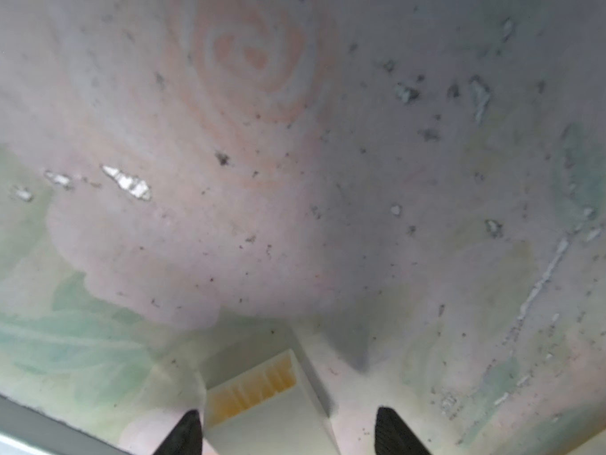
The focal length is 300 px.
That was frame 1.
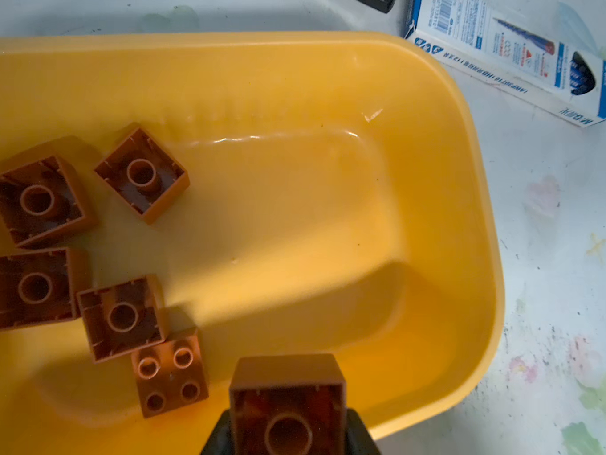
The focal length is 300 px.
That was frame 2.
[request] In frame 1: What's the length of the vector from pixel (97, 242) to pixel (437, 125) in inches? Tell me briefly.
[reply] approx 3.5 inches
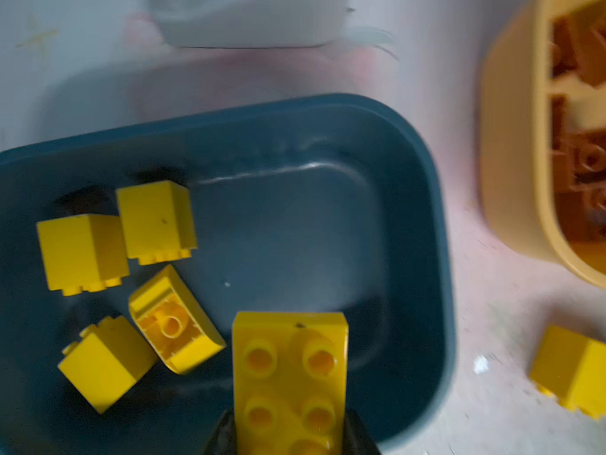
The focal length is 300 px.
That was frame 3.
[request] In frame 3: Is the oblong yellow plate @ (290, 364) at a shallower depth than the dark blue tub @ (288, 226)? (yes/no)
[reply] Yes
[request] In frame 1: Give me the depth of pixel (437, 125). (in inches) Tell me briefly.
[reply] It's about 3.2 inches away.
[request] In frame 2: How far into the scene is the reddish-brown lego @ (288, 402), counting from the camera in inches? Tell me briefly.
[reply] I'd estimate 3.3 inches.
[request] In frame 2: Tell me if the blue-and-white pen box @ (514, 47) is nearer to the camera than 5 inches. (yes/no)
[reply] No
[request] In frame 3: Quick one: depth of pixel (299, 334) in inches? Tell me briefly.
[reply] The camera is 3.0 inches from pixel (299, 334).
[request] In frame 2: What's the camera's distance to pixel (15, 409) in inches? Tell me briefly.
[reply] Maybe 5.0 inches.
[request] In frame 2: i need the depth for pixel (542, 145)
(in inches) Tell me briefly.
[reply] Roughly 10.2 inches.
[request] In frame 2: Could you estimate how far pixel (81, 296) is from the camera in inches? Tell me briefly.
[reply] Close to 5.2 inches.
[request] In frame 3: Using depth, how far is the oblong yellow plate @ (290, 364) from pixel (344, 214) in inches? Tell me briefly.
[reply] Around 5.4 inches, point to point.
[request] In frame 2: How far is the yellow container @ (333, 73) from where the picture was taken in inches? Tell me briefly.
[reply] That's 6.0 inches.
